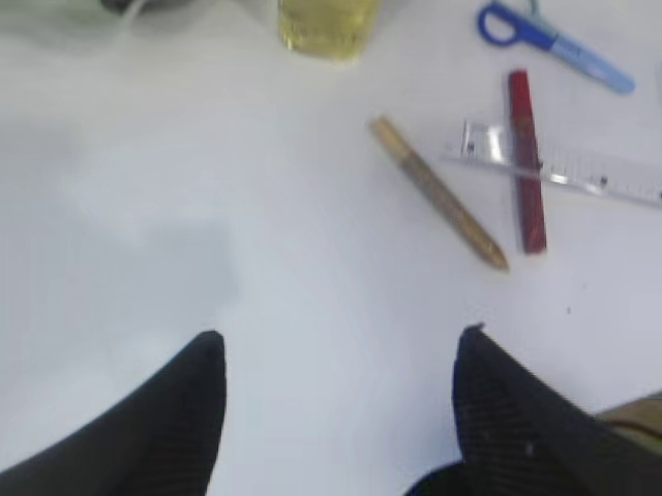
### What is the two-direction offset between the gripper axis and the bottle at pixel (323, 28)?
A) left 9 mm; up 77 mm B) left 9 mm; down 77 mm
A

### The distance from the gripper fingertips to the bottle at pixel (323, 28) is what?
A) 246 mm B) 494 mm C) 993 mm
A

